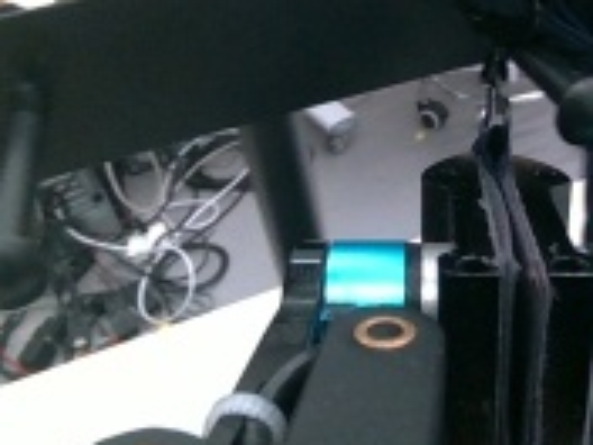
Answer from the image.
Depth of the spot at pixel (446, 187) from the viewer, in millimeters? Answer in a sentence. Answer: The spot at pixel (446, 187) sits 113 millimeters from the camera.
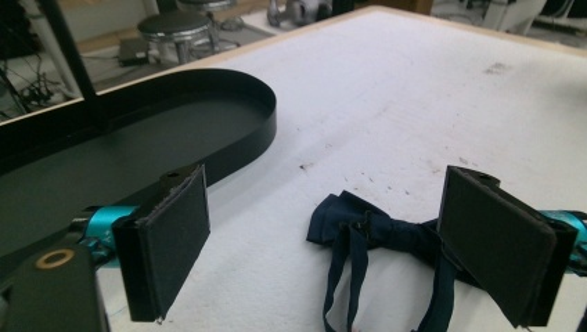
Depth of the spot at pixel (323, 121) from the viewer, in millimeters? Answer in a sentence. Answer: The spot at pixel (323, 121) sits 319 millimeters from the camera.
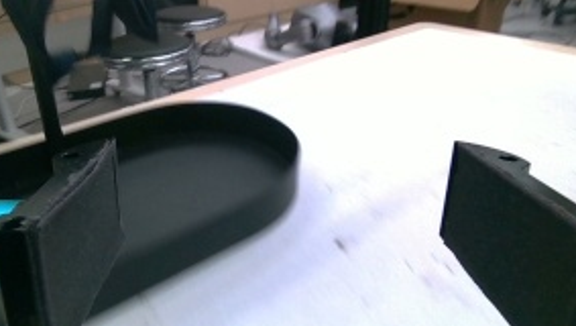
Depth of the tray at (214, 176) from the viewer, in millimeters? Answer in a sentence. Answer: The tray at (214, 176) sits 325 millimeters from the camera.
